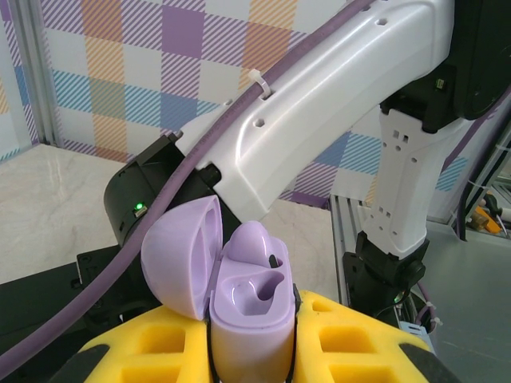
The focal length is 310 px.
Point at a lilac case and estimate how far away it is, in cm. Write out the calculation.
Location: (247, 307)
Endpoints: (172, 209), (290, 360)
Size in the image = sqrt((290 - 172)**2 + (360 - 209)**2) = 192 px
Actual size ~ 4.6 cm
Depth = focal length * actual size / size in the image = 310 * 4.6 / 192 = 7.4 cm
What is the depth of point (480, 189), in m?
0.68
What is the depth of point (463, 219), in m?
0.70
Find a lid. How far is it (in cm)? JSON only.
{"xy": [184, 251], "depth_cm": 6.9}
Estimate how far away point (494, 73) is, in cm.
21.9
